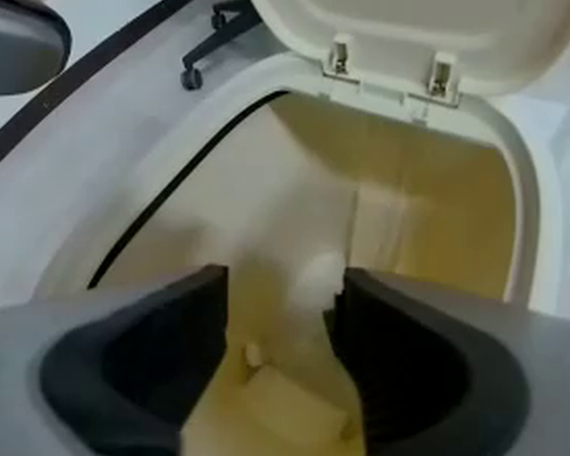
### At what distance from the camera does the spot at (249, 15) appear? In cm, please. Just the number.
76.6

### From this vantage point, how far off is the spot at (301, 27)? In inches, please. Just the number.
6.6

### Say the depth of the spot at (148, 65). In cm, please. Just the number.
99.1

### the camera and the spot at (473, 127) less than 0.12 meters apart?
no

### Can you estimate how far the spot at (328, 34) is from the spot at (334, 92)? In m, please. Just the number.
0.038

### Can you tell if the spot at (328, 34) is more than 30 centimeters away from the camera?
no

